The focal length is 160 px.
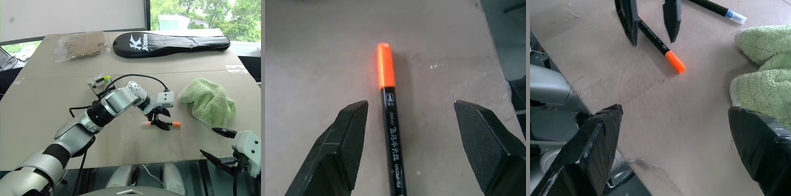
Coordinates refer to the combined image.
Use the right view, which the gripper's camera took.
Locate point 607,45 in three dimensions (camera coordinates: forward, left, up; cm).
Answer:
(20.7, 6.5, 6.8)

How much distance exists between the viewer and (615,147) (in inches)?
3.44

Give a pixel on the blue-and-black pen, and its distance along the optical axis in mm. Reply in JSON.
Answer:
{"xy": [717, 9], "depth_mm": 235}

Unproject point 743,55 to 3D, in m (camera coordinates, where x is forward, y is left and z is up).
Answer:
(0.208, -0.111, 0.056)

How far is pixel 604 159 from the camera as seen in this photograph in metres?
0.072

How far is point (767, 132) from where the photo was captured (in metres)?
0.065

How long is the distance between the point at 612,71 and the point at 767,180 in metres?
0.176

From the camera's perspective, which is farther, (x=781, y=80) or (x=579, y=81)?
(x=579, y=81)

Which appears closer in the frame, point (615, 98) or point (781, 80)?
point (781, 80)

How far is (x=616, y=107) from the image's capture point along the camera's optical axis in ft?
0.319

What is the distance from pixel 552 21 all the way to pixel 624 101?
0.518ft

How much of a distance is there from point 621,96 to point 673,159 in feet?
0.289

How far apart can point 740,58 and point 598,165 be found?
20.7 cm

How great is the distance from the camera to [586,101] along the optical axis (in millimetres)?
179

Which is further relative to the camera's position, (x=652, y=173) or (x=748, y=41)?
(x=748, y=41)

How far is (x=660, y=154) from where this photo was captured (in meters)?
0.160

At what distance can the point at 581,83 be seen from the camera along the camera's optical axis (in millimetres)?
186

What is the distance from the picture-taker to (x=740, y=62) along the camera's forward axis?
0.203 m
